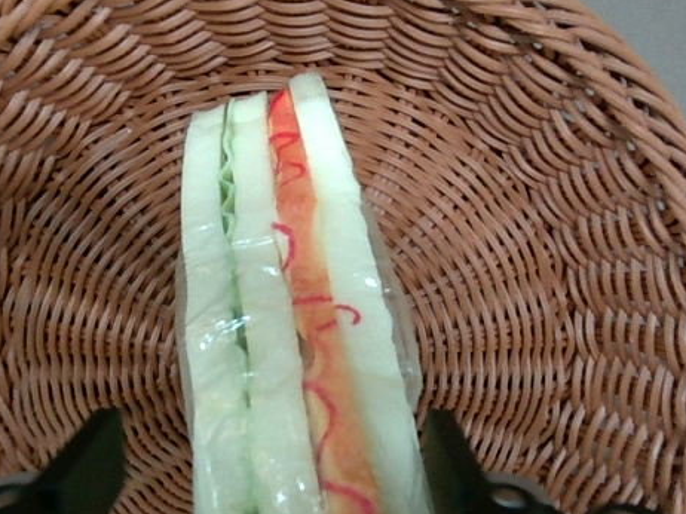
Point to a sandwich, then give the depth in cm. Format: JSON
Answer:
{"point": [288, 352], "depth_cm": 13}
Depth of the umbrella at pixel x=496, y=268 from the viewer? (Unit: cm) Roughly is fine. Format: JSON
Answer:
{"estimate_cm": null}
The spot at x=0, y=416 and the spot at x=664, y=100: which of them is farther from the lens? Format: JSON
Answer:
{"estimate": "spot at x=0, y=416"}
